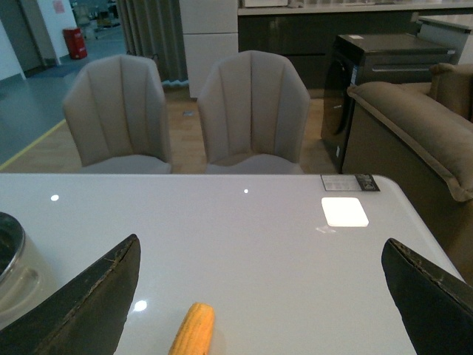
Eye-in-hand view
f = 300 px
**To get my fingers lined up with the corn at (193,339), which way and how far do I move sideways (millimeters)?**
63 to the left

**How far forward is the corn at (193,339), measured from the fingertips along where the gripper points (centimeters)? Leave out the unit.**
14.2

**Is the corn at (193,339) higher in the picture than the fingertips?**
no

